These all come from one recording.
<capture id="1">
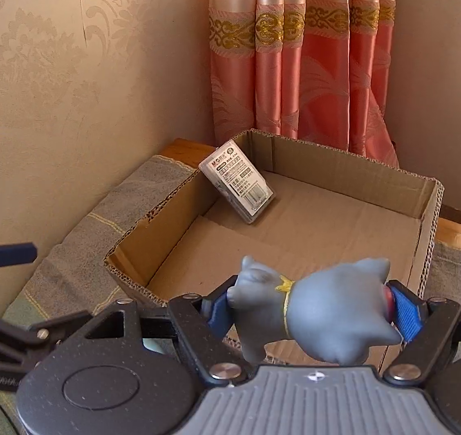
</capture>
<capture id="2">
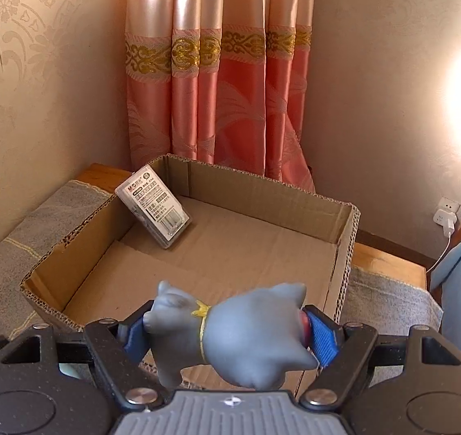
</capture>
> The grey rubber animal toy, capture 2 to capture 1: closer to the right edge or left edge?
right edge
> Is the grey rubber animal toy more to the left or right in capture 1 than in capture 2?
right
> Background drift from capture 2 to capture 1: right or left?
right
